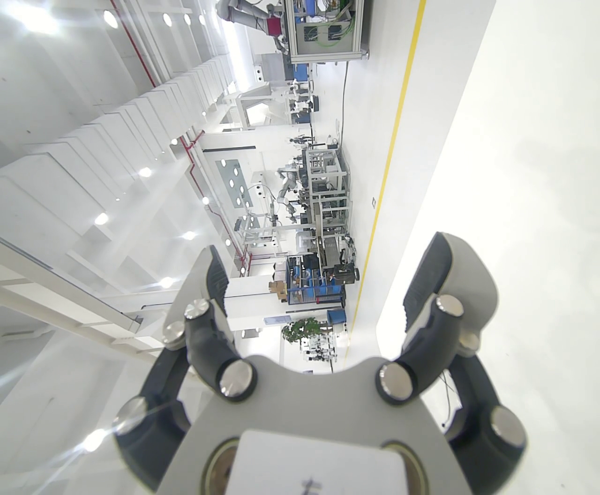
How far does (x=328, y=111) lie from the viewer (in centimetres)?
517.3

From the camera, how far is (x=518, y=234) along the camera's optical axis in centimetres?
23.2

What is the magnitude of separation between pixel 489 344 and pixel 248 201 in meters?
6.357

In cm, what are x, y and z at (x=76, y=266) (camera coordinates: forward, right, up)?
(277.2, -320.6, -45.8)

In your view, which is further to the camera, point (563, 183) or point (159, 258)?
point (159, 258)

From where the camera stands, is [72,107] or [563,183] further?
[72,107]

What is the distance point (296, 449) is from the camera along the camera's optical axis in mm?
45

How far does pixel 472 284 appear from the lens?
0.260 feet

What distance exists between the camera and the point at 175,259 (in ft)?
15.221

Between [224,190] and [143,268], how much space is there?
2866 millimetres

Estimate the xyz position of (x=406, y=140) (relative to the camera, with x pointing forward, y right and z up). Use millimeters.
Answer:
(1890, 805, 828)

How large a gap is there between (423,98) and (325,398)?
80.41 inches

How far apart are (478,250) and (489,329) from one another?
0.107 metres

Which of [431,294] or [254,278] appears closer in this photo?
[431,294]

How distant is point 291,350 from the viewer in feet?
22.126

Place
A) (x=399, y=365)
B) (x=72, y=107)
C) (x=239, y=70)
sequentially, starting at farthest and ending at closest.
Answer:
(x=239, y=70), (x=72, y=107), (x=399, y=365)

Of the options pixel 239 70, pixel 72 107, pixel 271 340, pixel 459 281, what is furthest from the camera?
pixel 271 340

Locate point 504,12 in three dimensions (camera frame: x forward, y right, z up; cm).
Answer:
(22.4, 20.2, 23.6)

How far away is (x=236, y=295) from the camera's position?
5.979m

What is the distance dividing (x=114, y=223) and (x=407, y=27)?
4446mm

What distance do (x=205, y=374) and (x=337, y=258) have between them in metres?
4.635

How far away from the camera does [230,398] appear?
0.055 meters

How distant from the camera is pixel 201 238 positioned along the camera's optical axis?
17.450 ft
